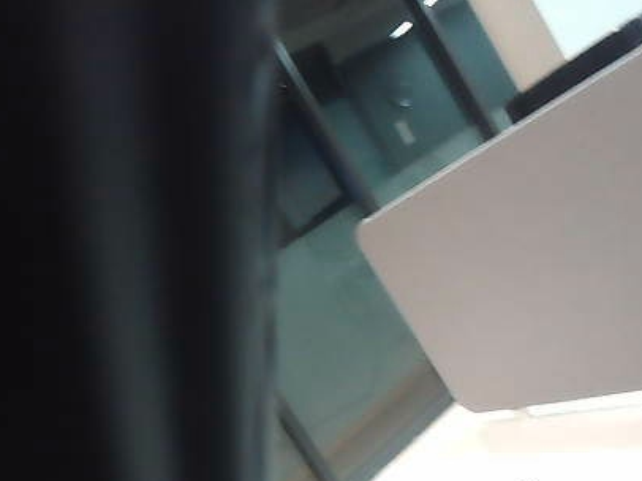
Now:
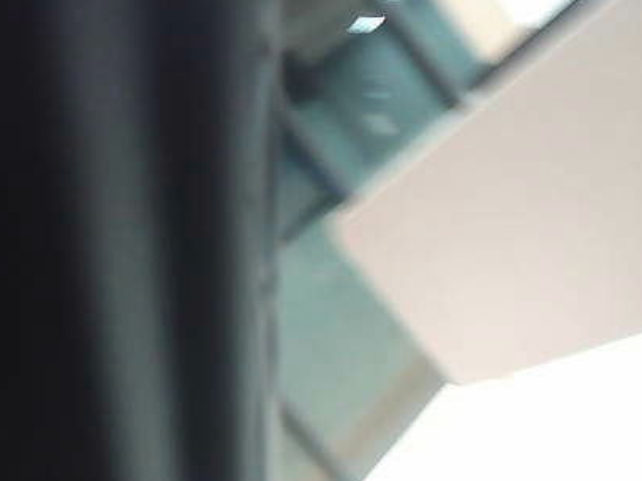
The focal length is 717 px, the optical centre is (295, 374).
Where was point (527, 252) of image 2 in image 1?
[548, 278]
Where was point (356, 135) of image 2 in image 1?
[377, 137]
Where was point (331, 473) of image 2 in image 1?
[318, 473]
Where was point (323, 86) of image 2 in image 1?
[350, 84]
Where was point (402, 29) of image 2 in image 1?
[433, 37]
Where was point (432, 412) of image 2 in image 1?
[433, 425]
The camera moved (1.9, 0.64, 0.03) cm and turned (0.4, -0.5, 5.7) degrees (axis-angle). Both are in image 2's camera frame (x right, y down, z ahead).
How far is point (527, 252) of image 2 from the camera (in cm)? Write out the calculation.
Same point in image 1: (548, 278)
Lens distortion: small
Corrected for the turn = (548, 278) rotated by (-0.4, 0.5, -5.7) degrees = (544, 258)
Parallax in x = 544 - 527 = 17 px
Pixels from centre = 544 - 295 = 249 px
Depth = (focal length × move right - pixels from centre × move ahead) / parallax = (717 × 1.9 - 249 × 0.03) / 17 = (1362.3 - 7.47) / 17 = 1354.83 / 17 = 79.7 cm
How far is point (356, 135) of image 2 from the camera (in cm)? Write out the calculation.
Same point in image 1: (377, 137)
Lens distortion: small
Corrected for the turn = (377, 137) rotated by (-0.4, 0.5, -5.7) degrees = (359, 135)
Parallax in x = 359 - 356 = 3 px, too small to triangulate
Depth by eye ≈ 405.8 cm
